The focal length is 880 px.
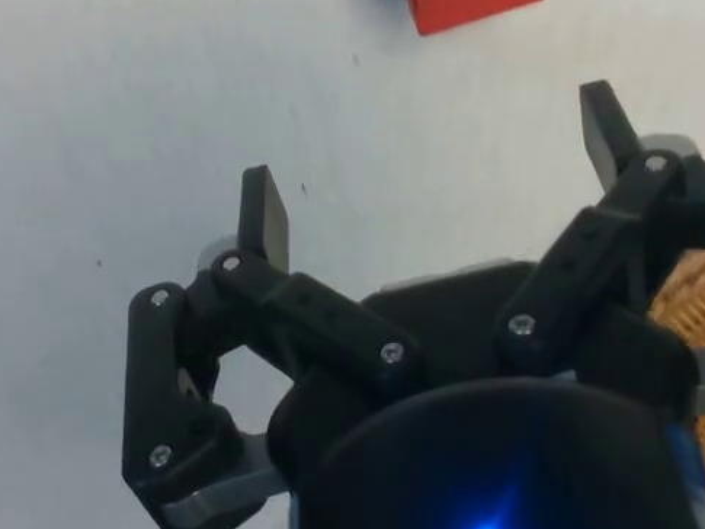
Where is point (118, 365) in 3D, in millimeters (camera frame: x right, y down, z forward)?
(-132, 57, 494)

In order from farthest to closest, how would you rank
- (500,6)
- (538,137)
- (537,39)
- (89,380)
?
(89,380), (538,137), (537,39), (500,6)

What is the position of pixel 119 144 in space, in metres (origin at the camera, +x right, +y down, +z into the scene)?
(-0.111, -0.057, 0.417)

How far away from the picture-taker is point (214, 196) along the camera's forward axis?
436mm

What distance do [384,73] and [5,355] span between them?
0.857 ft

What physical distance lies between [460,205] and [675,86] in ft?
0.368

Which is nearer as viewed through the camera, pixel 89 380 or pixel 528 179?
pixel 528 179

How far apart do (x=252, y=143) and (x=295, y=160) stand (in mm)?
23

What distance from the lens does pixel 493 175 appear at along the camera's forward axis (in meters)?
0.439

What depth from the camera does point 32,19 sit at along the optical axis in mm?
382

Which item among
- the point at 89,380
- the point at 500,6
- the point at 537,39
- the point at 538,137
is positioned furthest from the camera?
the point at 89,380

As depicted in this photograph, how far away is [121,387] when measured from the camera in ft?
1.650

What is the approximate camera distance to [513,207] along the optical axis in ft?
1.477

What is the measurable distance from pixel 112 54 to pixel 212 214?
0.302 feet

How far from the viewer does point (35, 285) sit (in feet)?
1.509

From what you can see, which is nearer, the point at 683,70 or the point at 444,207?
the point at 683,70

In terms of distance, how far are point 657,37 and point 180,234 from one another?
244 millimetres

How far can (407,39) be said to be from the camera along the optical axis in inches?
15.62

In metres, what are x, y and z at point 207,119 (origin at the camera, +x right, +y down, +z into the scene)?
(-0.068, -0.068, 0.412)

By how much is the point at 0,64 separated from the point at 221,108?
0.099 metres

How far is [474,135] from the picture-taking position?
0.426 m

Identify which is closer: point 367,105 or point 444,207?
point 367,105

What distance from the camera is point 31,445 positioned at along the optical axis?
52.5 centimetres
